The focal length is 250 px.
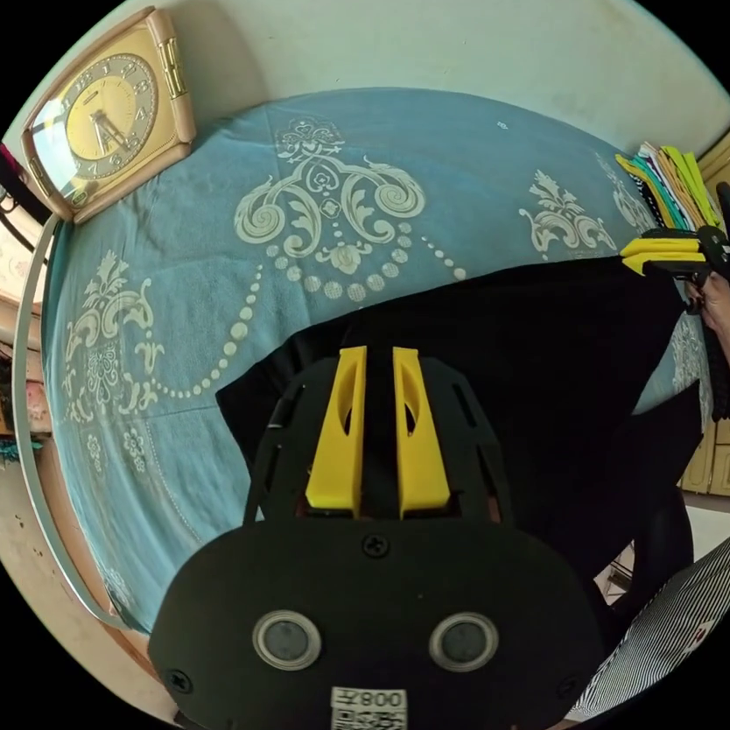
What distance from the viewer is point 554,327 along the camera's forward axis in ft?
1.004

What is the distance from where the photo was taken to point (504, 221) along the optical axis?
1.164 ft

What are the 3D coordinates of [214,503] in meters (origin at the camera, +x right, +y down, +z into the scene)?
(-0.224, 0.205, 0.293)

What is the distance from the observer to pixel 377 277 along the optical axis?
13.27 inches

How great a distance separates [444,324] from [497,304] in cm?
9.4

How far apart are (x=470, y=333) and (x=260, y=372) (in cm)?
27.3

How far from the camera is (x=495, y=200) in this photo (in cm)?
35.9

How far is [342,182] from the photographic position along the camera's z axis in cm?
35.2

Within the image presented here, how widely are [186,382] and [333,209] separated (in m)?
0.350

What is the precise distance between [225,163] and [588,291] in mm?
754

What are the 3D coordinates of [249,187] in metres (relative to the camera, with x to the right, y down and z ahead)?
(-0.212, -0.318, 0.348)

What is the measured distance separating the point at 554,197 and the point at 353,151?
1.475 ft

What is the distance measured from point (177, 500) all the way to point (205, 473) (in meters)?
0.086

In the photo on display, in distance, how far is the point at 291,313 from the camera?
328 mm

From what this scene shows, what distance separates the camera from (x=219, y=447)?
11.95 inches

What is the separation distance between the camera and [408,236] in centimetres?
34.5

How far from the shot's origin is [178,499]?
289mm

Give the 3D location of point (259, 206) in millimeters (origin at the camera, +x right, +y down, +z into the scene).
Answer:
(-182, -268, 345)
